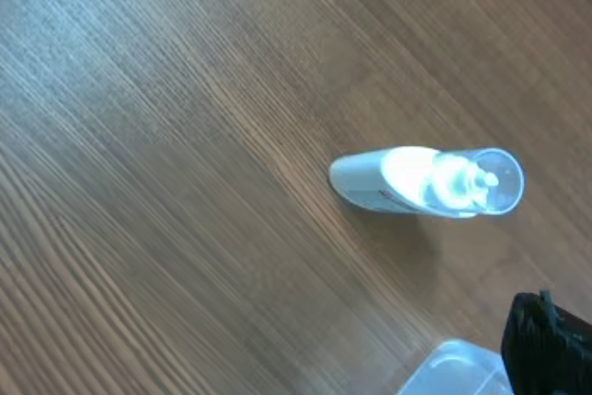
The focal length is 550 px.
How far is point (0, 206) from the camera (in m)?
0.334
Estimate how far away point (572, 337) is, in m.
0.076
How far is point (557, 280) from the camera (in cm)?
39.7
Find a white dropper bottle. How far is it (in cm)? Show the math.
Position in the image: (409, 177)
Edges: (426, 213), (427, 148)
Span in pixels = sqrt((427 - 426)^2 + (213 - 148)^2) = 65 px
True span: about 3.3 cm
Distance from the camera = focal length * true span / span in pixels = 550 * 3.3 / 65 = 27.9 cm
